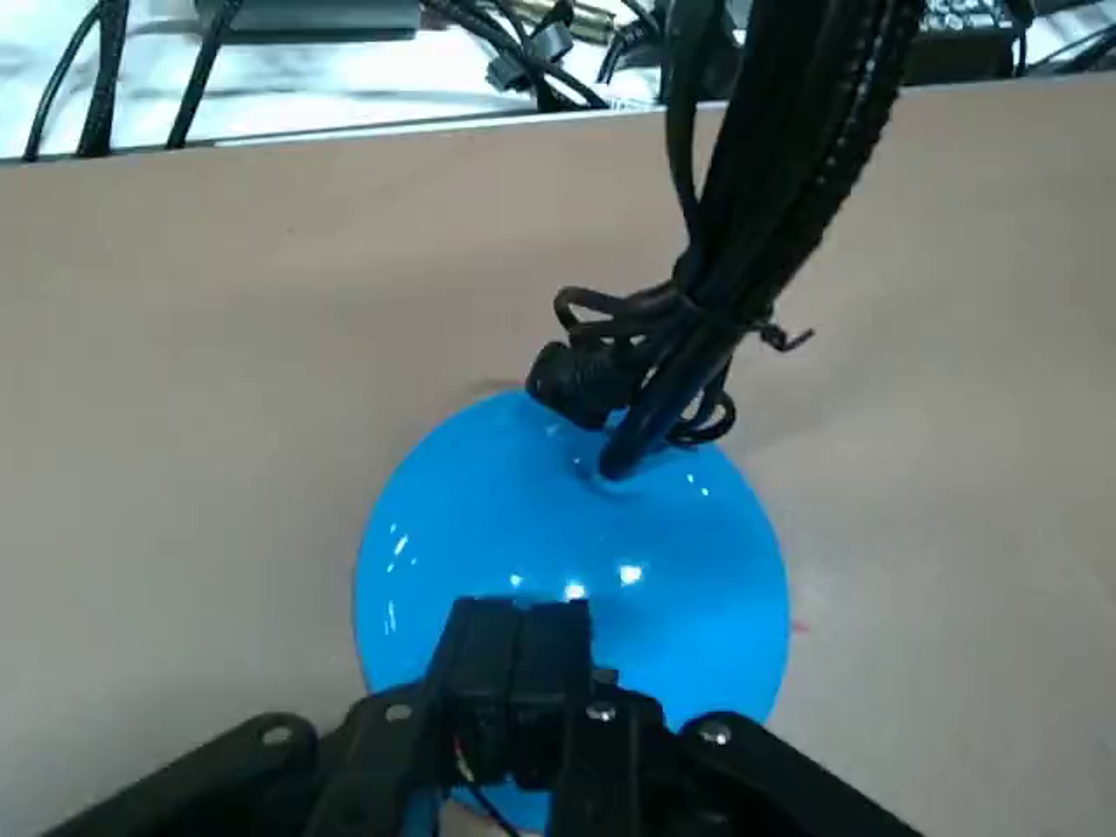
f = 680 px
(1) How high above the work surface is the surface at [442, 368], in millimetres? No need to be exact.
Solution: ~0 mm
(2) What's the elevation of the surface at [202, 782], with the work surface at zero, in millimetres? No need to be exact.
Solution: ~113 mm
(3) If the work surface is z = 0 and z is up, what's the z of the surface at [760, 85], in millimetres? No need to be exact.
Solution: ~152 mm
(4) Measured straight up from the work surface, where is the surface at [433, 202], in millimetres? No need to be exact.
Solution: ~0 mm
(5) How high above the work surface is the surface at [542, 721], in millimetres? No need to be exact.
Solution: ~99 mm
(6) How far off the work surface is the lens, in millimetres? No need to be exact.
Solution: ~218 mm
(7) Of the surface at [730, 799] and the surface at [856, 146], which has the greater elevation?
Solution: The surface at [856, 146]
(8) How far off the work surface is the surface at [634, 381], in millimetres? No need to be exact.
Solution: ~70 mm
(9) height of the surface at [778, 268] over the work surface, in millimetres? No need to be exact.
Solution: ~127 mm
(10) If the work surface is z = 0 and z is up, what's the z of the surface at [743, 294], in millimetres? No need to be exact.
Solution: ~119 mm
